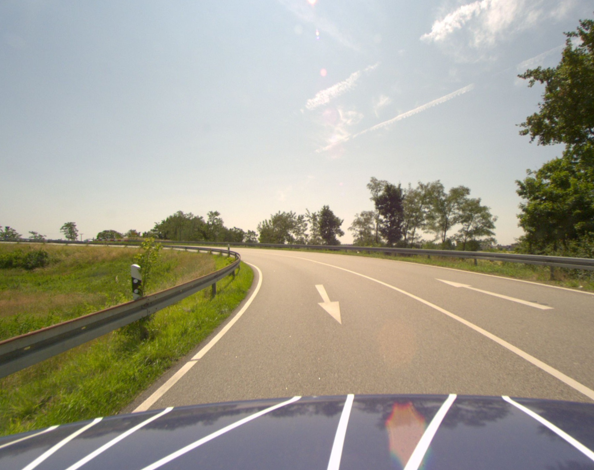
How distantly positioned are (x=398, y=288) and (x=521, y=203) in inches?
705

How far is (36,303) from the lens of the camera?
2394 centimetres

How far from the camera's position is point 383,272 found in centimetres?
1366

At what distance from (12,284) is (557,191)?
5049cm

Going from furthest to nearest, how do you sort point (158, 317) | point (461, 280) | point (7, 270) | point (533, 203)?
1. point (7, 270)
2. point (533, 203)
3. point (461, 280)
4. point (158, 317)

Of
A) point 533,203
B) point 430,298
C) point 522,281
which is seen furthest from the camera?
point 533,203

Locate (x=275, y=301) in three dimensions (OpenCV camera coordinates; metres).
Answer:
(-0.53, 1.89, 8.80)

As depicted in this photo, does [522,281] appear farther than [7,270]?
No

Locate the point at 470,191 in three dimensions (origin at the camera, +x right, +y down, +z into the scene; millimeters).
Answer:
(12203, -3041, 19359)

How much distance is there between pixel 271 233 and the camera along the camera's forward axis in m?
53.1

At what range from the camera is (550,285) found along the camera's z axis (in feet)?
26.0

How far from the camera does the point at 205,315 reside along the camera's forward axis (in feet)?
22.4

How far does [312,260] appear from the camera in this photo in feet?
73.1

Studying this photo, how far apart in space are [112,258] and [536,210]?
48.6m

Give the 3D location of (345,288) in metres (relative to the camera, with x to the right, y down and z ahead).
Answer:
(1.67, 1.78, 9.85)

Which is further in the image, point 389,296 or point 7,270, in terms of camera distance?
point 7,270

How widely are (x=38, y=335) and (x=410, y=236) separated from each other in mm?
24409

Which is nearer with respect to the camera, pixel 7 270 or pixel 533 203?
pixel 533 203

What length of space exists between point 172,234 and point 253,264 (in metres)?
59.3

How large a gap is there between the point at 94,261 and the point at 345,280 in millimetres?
43823

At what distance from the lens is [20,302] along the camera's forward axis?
962 inches

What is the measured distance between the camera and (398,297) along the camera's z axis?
7856 millimetres

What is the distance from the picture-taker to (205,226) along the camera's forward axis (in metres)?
65.1
